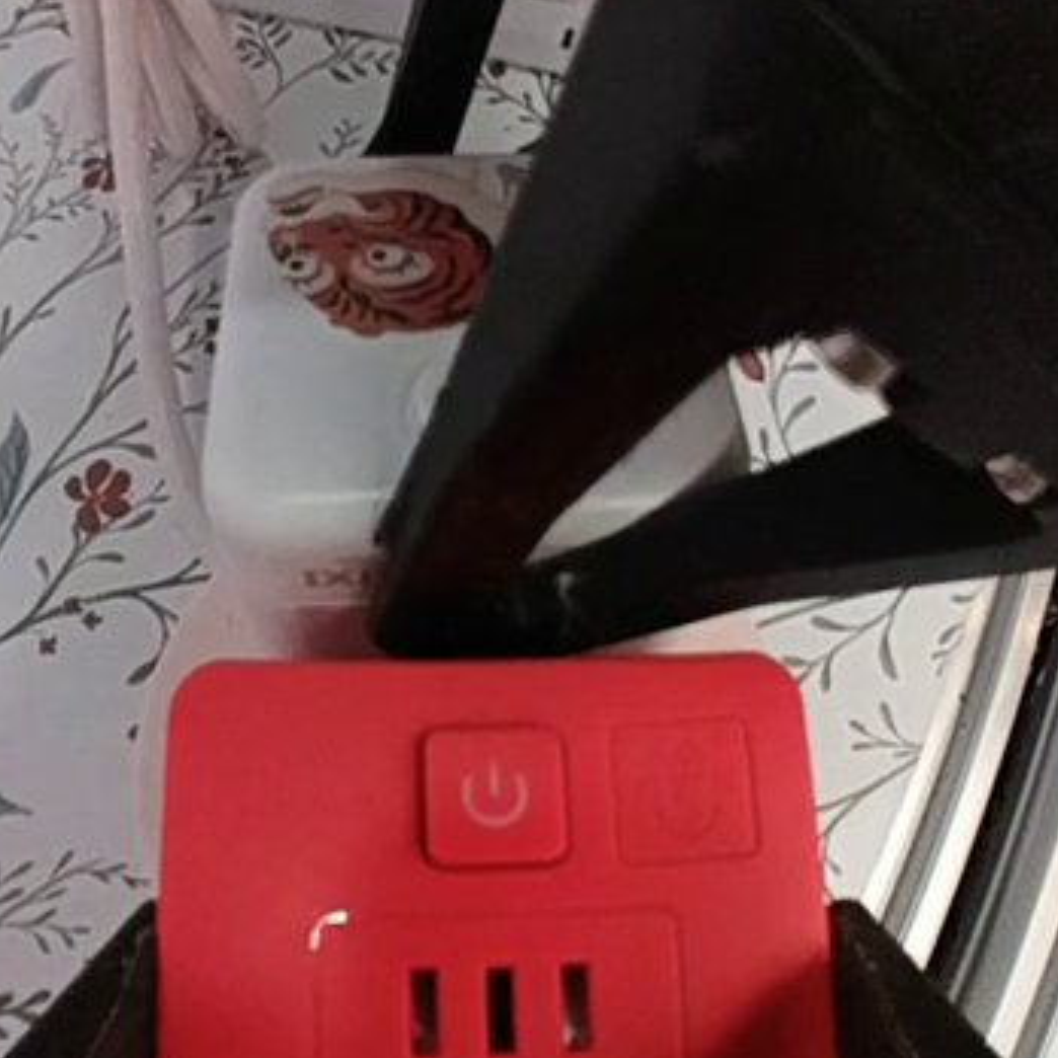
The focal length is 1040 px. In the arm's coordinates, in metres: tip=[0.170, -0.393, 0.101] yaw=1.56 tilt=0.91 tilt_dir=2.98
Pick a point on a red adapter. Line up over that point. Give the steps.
Red adapter: at (490, 916)
Going straight down, the gripper lands at: (501, 969)
Gap right in the picture: about -0.004 m
Gap up in the picture: about 0.006 m
Picture right, in the arm's axes = (cos(yaw), sin(yaw)) = (cos(1.56), sin(1.56)) = (0.011, 1.000)
Picture up, in the arm's axes = (-sin(yaw), cos(yaw)) = (-1.000, 0.011)
Move = gap right * picture right + gap up * picture up = -0.004 * (0.011, 1.000) + 0.006 * (-1.000, 0.011) = (-0.006, -0.004) m
Target = tip + move = (0.170, -0.393) + (-0.006, -0.004) = (0.164, -0.397) m
Length of the move = sqrt((-0.006)^2 + (-0.004)^2) = 0.007 m
Lined up already (within 0.02 m)? 0.007 < 0.02, so yes
